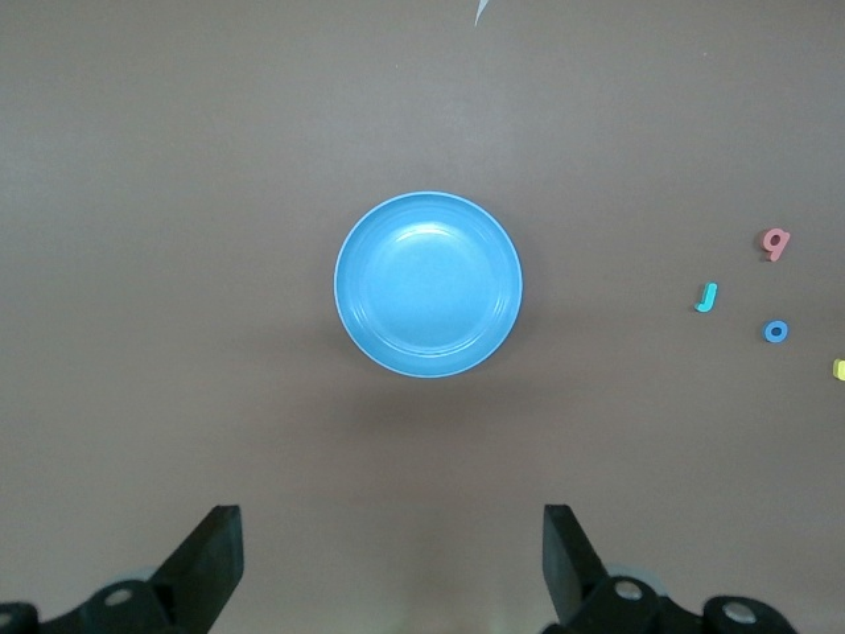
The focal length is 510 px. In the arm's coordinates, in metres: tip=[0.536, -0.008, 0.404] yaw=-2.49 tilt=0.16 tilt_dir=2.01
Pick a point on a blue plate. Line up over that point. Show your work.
Blue plate: pixel (427, 274)
Going straight down, the gripper lands at: (429, 291)
Offset right in the picture ≈ -0.002 m
Offset up in the picture ≈ 0.019 m
Picture right, in the arm's axes = (cos(yaw), sin(yaw)) = (cos(-2.49), sin(-2.49)) = (-0.795, -0.606)
Picture up, in the arm's axes = (-sin(yaw), cos(yaw)) = (0.606, -0.795)
Move = offset right · picture right + offset up · picture up = -0.002 · (-0.795, -0.606) + 0.019 · (0.606, -0.795) = (0.013, -0.014) m
Goal = tip + move = (0.536, -0.008) + (0.013, -0.014) = (0.549, -0.022) m
Length of the move = √(0.013² + (-0.014)²) = 0.019 m
Lined up already (within 0.02 m)? 0.019 < 0.02, so yes
